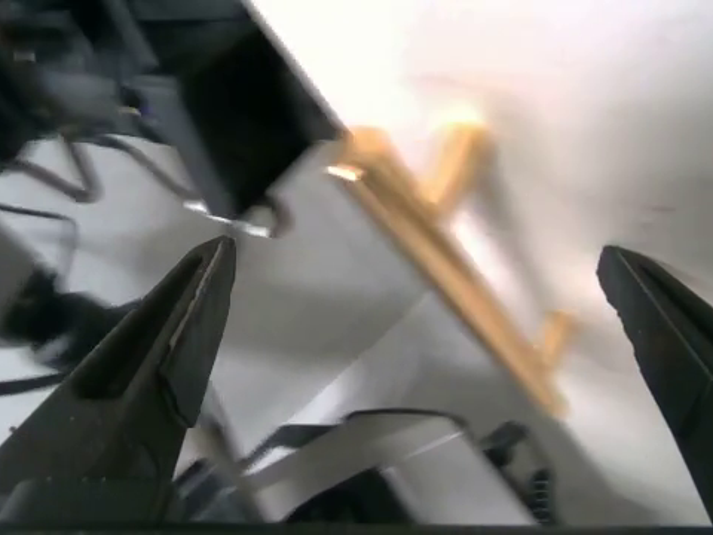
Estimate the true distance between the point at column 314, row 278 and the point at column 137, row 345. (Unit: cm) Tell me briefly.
Roughly 72.7 centimetres.

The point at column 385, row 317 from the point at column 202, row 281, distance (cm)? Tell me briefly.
About 83.0 centimetres, straight-line.

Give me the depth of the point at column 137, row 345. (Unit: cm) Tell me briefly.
Close to 9.1 centimetres.

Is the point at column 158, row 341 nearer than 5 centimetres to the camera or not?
No

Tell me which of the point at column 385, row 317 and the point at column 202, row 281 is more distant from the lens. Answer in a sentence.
The point at column 385, row 317 is farther.

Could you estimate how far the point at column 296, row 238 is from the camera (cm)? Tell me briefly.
77.6 centimetres from the camera.

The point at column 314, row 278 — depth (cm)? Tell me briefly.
Approximately 81.8 centimetres.

